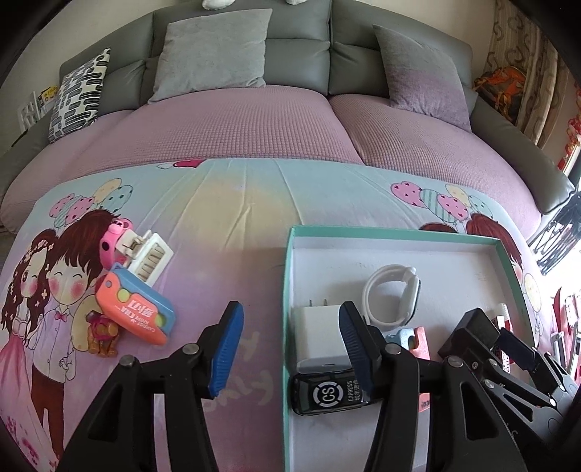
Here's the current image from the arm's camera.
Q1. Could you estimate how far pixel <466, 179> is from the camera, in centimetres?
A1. 36.6 cm or so.

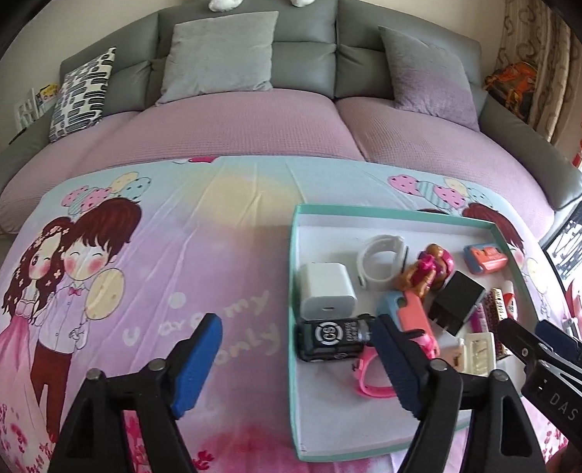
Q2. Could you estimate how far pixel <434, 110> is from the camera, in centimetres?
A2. 64.6 cm or so.

